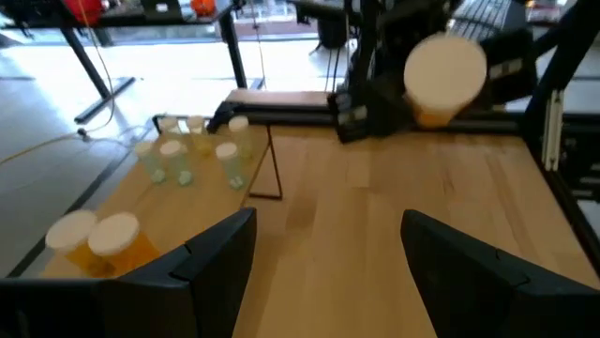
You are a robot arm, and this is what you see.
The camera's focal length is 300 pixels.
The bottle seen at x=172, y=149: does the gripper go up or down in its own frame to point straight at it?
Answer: down
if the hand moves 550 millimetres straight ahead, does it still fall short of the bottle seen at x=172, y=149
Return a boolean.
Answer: False
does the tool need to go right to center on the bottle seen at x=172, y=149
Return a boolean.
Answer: False
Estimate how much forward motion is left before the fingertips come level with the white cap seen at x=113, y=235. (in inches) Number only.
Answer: 6.1
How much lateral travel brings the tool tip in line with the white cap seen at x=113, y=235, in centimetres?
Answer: left 19.2
